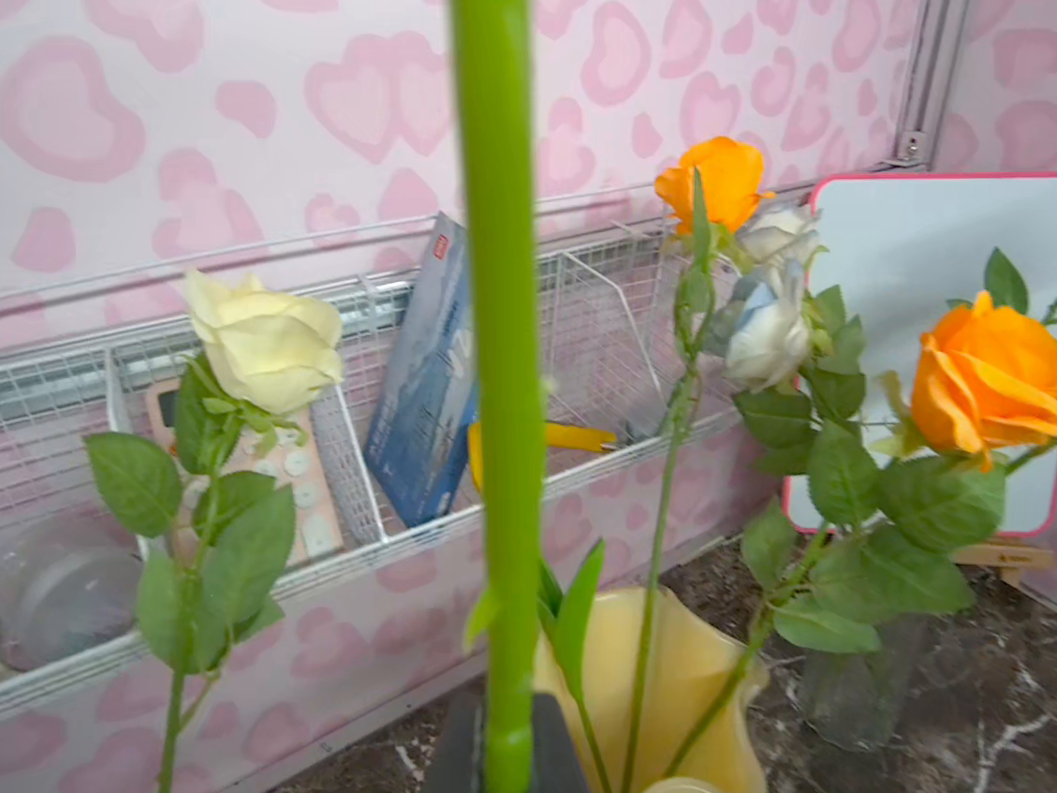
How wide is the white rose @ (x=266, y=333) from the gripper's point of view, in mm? 46 millimeters.
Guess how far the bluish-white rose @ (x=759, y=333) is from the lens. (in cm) 35.2 centimeters.
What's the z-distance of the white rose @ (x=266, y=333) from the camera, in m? 0.269 meters.
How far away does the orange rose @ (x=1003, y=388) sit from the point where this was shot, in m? 0.237 meters.
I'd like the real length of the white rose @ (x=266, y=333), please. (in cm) 6.9 centimeters.
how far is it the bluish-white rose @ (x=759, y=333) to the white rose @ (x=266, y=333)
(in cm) 25.9 centimeters.
